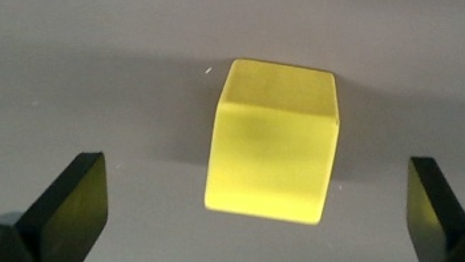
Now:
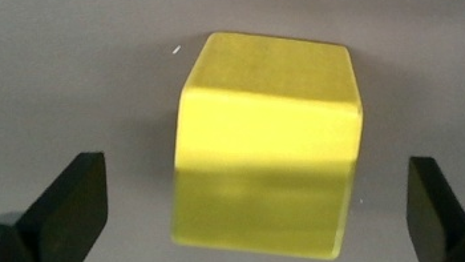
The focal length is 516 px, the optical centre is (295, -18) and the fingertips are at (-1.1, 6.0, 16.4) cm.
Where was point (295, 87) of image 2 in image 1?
[294, 103]
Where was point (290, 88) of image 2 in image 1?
[291, 104]
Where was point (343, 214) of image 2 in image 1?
[323, 194]
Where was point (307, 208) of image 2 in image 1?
[298, 187]
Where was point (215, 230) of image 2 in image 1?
[234, 200]
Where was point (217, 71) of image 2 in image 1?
[241, 90]
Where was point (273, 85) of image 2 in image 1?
[279, 102]
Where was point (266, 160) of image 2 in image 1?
[271, 154]
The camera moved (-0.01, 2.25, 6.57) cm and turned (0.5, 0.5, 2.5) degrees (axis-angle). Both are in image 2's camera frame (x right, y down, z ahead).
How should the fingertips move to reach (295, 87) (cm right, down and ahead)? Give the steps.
In image 1: (294, 103)
Lens distortion: small
With the camera's turn undone = (294, 103) rotated by (-0.5, -0.5, -2.5) degrees = (295, 108)
Shift in y = 108 - 87 = 21 px
Pixels from centre = 108 - (-18) = 126 px
Depth = (focal length × move down - pixels from centre × move ahead) / shift = (516 × 2.25 - 126 × 6.57) / 21 = (1161 - 827.82) / 21 = 333.18 / 21 = 15.9 cm
Right of the camera = (x - centre x) × depth / focal length = (295 - 295) × 15.9 / 516 = 0.0 cm
Down from the camera = (y - centre y) × depth / focal length = (87 - (-18)) × 15.9 / 516 = 3.2 cm
Offset = (right, down, depth) - fingertips = (0.0, 3.2, 15.9) - (-1.1, 6.0, 16.4) = (1.1, -2.8, -0.5) cm
Between the fingers? no
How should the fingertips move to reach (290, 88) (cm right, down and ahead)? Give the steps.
In image 1: (291, 104)
Lens distortion: small
With the camera's turn undone = (291, 104) rotated by (-0.5, -0.5, -2.5) degrees = (292, 109)
Shift in y = 109 - 88 = 21 px
Pixels from centre = 109 - (-18) = 127 px
Depth = (focal length × move down - pixels from centre × move ahead) / shift = (516 × 2.25 - 127 × 6.57) / 21 = (1161 - 834.39) / 21 = 326.61 / 21 = 15.6 cm
Right of the camera = (x - centre x) × depth / focal length = (290 - 295) × 15.6 / 516 = -0.2 cm
Down from the camera = (y - centre y) × depth / focal length = (88 - (-18)) × 15.6 / 516 = 3.2 cm
Offset = (right, down, depth) - fingertips = (-0.2, 3.2, 15.6) - (-1.1, 6.0, 16.4) = (0.9, -2.8, -0.8) cm
Between the fingers? no
